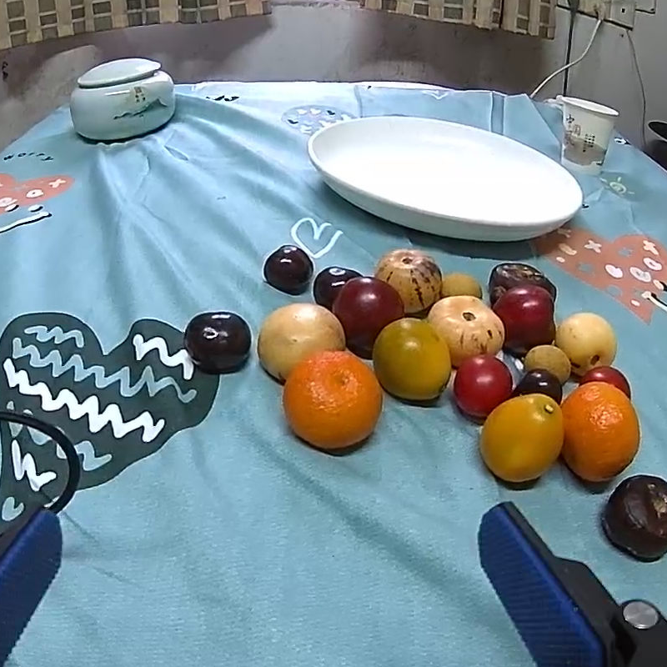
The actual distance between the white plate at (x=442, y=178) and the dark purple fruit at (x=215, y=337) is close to 314 mm.
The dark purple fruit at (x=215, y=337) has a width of 35 mm.
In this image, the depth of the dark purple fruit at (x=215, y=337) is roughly 266 mm.
